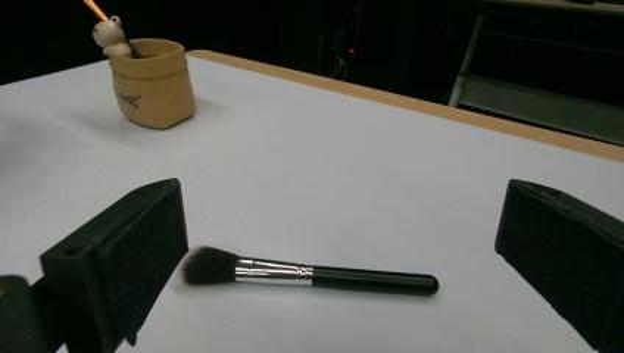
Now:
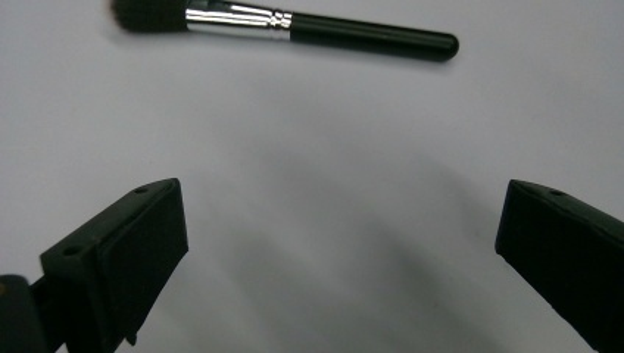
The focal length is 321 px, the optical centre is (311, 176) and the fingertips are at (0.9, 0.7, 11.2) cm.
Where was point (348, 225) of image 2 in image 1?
out of view
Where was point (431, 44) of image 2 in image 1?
[418, 284]
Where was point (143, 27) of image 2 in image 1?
[202, 281]
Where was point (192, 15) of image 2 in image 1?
[239, 271]
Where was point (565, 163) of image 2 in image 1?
out of view
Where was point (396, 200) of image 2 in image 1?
out of view
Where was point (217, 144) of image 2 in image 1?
out of view
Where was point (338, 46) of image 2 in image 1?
[349, 288]
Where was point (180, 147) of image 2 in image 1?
out of view
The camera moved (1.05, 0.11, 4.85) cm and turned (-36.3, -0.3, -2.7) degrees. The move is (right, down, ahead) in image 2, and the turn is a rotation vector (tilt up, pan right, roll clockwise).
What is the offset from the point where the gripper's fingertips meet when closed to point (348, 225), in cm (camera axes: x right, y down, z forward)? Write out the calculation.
In image 1: out of view, so can't triangulate
Depth by eye ≈ 12.2 cm
Right of the camera = (x - centre x) × depth / focal length = (348 - 311) × 12.2 / 321 = 1.4 cm
Down from the camera = (y - centre y) × depth / focal length = (225 - 176) × 12.2 / 321 = 1.9 cm
From the fingertips = (right, down, depth) - fingertips = (1.4, 1.9, 12.2) - (0.9, 0.7, 11.2) = (0.5, 1.2, 1.0) cm
Between the fingers? maybe
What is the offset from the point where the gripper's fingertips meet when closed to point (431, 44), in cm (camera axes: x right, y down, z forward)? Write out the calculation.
In image 1: (418, 284)
Lens distortion: small
With the camera's turn undone = (418, 284) rotated by (36.3, 0.3, 2.7) degrees = (419, 79)
Disparity in y = 79 - 44 = 35 px
Pixels from centre = 79 - 176 = -97 px
Depth = (focal length × move down - pixels from centre × move ahead) / disparity = (321 × 0.11 - (-97) × 4.85) / 35 = (35.31 - (-470.45)) / 35 = 505.76 / 35 = 14.5 cm
Right of the camera = (x - centre x) × depth / focal length = (431 - 311) × 14.5 / 321 = 5.4 cm
Down from the camera = (y - centre y) × depth / focal length = (44 - 176) × 14.5 / 321 = -6.0 cm
From the fingertips = (right, down, depth) - fingertips = (5.4, -6.0, 14.5) - (0.9, 0.7, 11.2) = (4.5, -6.7, 3.3) cm
Between the fingers? no
